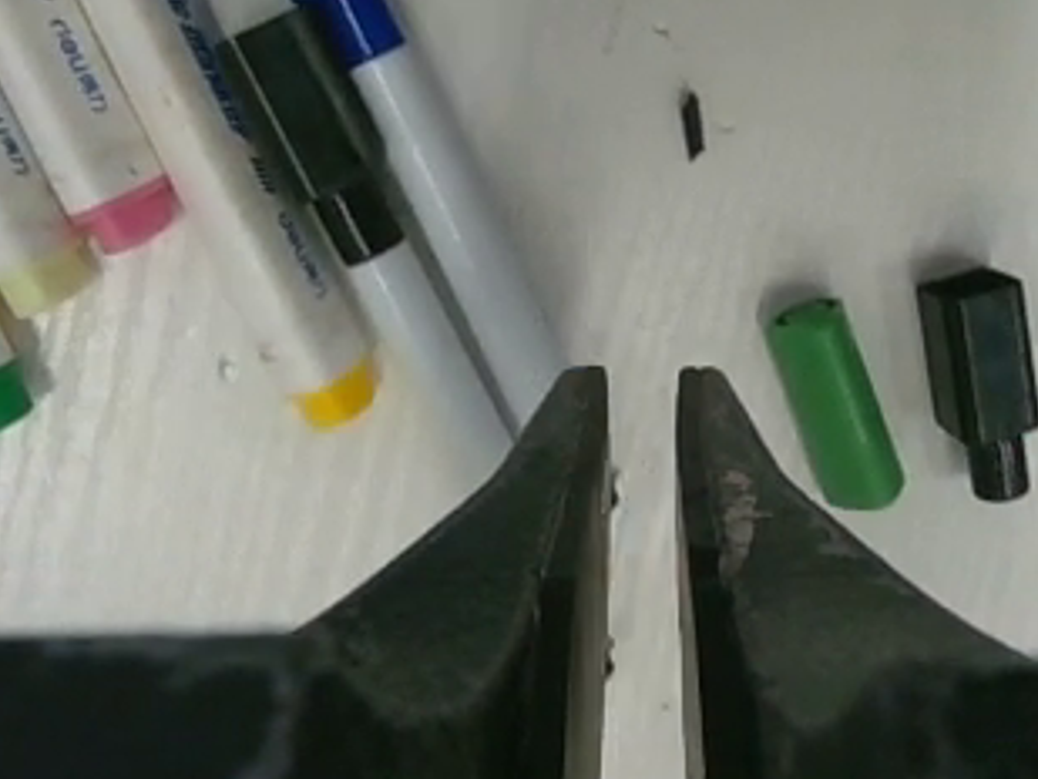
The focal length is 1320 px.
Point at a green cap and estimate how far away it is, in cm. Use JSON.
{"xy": [817, 357], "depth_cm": 18.8}
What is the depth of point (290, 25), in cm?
16.2
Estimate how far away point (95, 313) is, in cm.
17.5
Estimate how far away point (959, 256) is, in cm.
19.9
